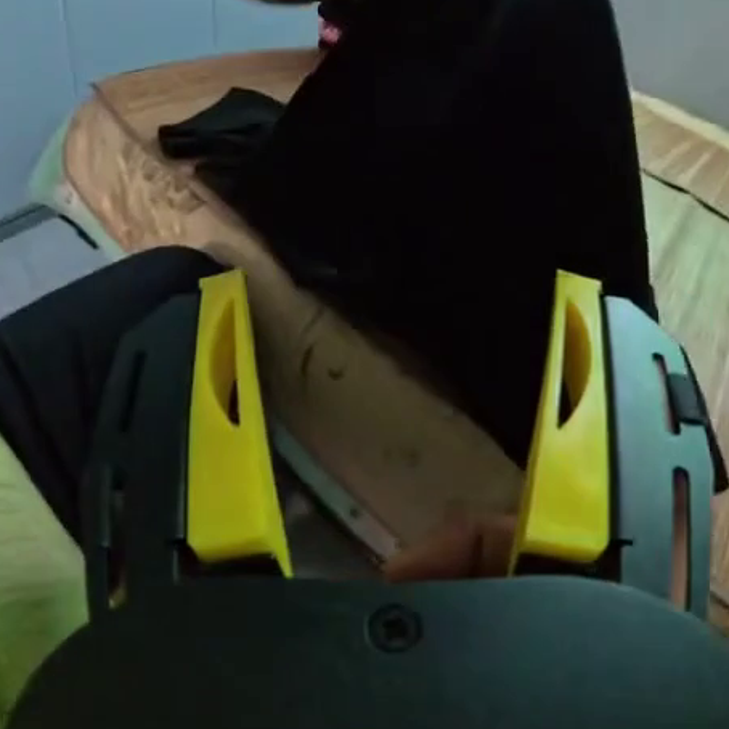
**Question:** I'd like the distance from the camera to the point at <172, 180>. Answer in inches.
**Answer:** about 25.1 in

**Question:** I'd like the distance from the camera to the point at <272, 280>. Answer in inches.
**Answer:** about 19.7 in

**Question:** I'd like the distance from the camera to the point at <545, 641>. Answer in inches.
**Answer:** about 1.9 in

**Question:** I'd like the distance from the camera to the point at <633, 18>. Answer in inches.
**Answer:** about 65.3 in

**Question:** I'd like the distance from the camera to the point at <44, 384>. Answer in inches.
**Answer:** about 12.1 in

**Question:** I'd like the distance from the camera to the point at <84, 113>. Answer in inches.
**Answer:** about 34.2 in

